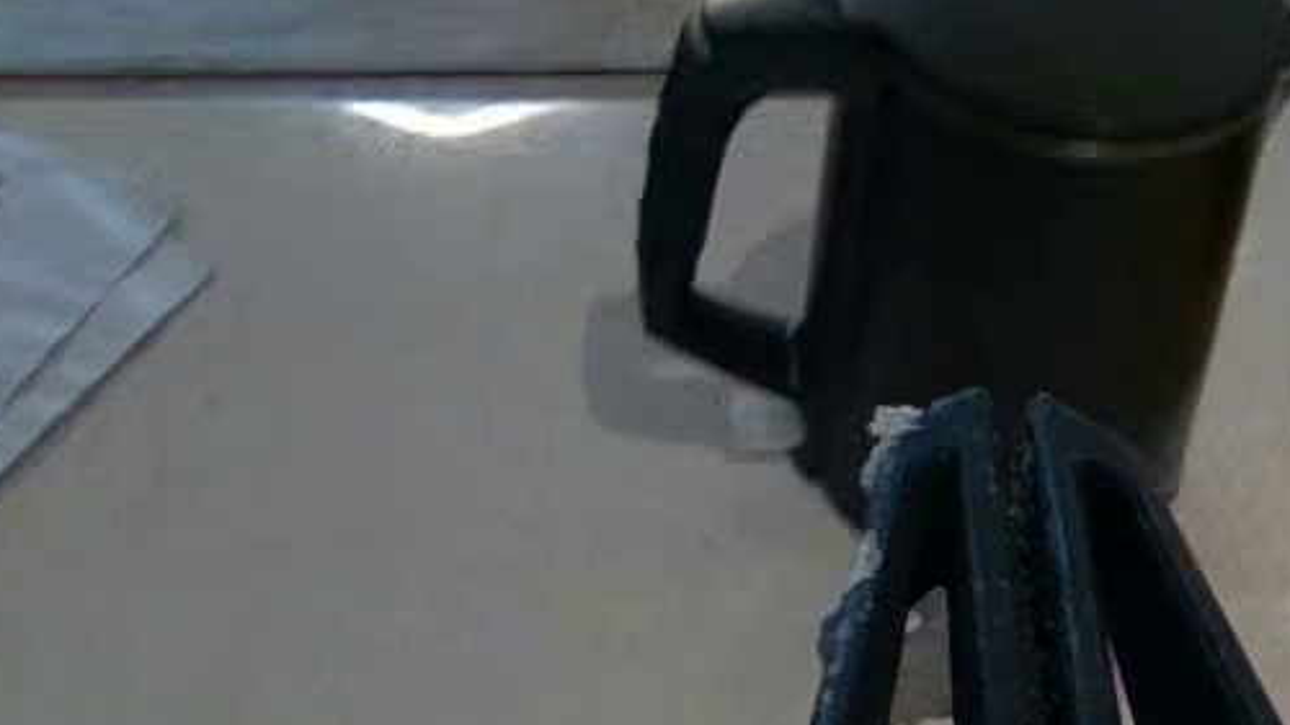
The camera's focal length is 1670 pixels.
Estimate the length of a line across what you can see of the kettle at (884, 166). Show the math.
True span ≈ 17.5 cm
Edges: (665, 86), (1224, 291)
Span in pixels = √((1224 − 665)² + (291 − 86)²) = 595 px
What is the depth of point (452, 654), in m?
0.530
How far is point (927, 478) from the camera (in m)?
0.133
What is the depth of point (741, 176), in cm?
69.7
